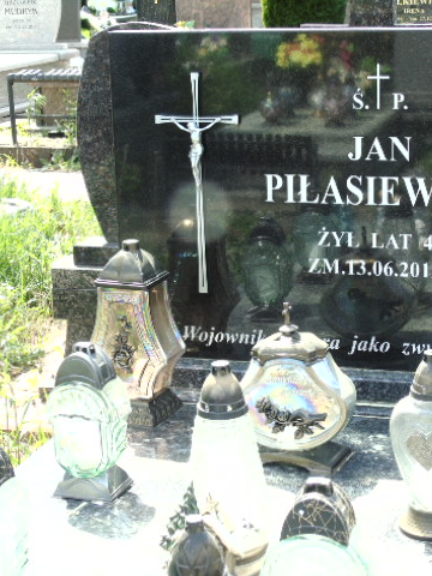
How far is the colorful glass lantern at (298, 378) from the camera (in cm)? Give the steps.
Opposite edges: (285, 302), (333, 473)
Real size ≈ 34.4 cm
Apparent size = √((333 − 285)² + (473 − 302)²) = 178 px
Focal length ≈ 1200 px
Depth = focal length × real size ÷ apparent size = 1200 × 34.4 ÷ 178 = 231.9 cm
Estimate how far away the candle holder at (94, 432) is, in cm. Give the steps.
Opposite edges: (86, 341), (90, 501)
Real size ≈ 29.1 cm
Apparent size = √((90 − 86)² + (501 − 341)²) = 160 px
Depth = focal length × real size ÷ apparent size = 1200 × 29.1 ÷ 160 = 218.2 cm
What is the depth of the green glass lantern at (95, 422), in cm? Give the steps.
Opposite edges: (88, 341), (92, 501)
Real size ≈ 29.2 cm
Apparent size = √((92 − 88)² + (501 − 341)²) = 160 px
Depth = focal length × real size ÷ apparent size = 1200 × 29.2 ÷ 160 = 219.0 cm
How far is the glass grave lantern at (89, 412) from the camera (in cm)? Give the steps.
Opposite edges: (88, 341), (92, 502)
Real size ≈ 29.2 cm
Apparent size = √((92 − 88)² + (502 − 341)²) = 161 px
Depth = focal length × real size ÷ apparent size = 1200 × 29.2 ÷ 161 = 217.6 cm
